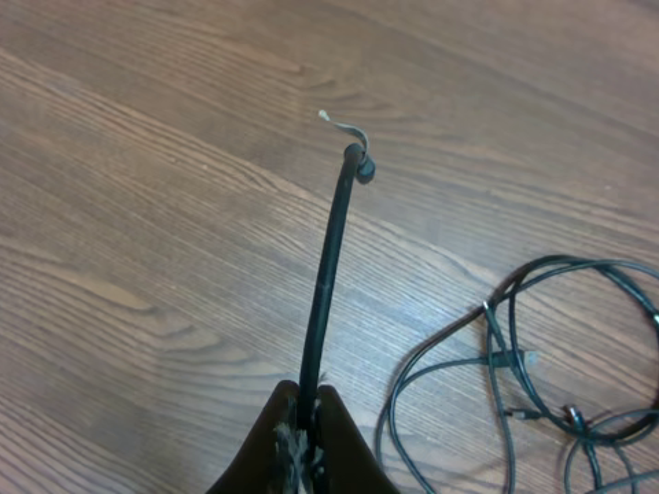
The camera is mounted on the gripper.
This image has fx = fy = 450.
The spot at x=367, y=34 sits 19.0 in from the camera.
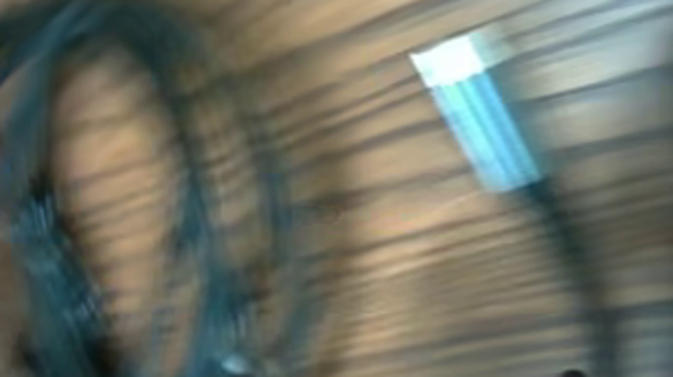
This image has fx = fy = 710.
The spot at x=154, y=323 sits 7.2 in from the camera.
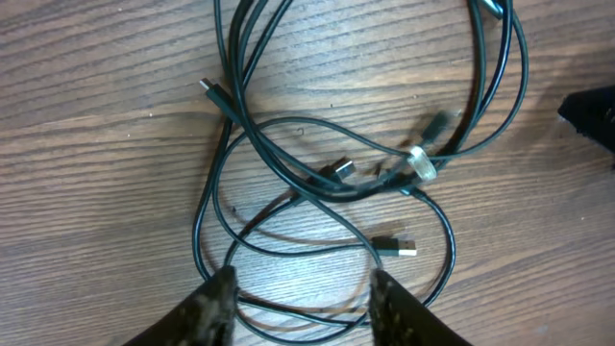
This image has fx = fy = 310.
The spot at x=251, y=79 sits 7.5 in from the camera.
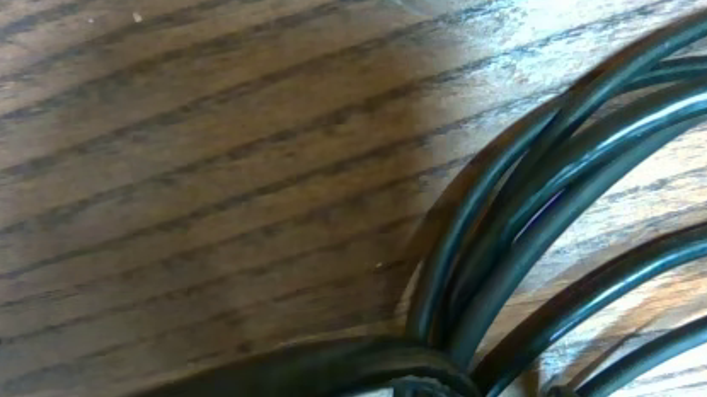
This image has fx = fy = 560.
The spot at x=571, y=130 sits 3.3 in from the camera.
